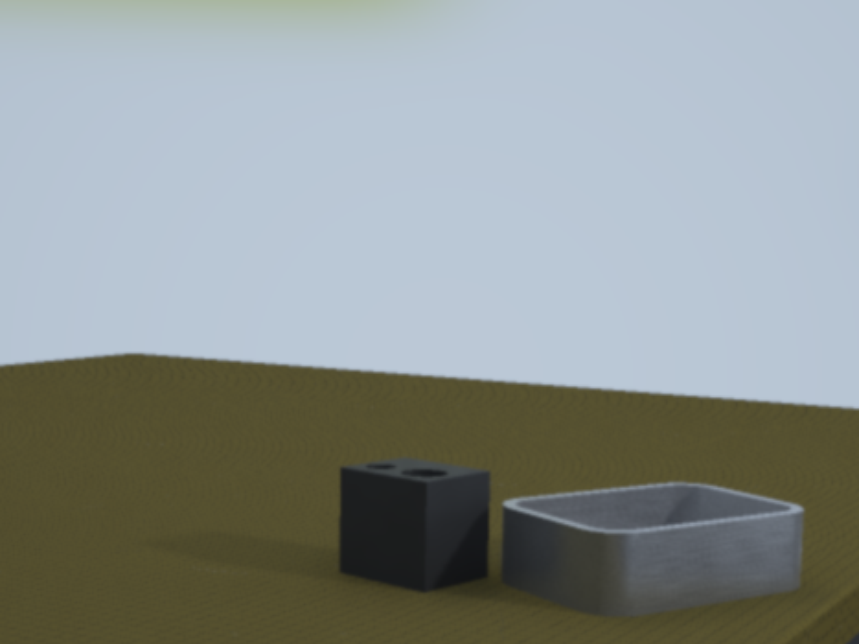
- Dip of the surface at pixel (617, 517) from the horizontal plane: 90 degrees
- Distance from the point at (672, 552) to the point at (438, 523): 12 centimeters
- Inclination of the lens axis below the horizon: 4 degrees
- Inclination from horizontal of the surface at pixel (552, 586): 90 degrees
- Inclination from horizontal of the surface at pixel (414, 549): 90 degrees
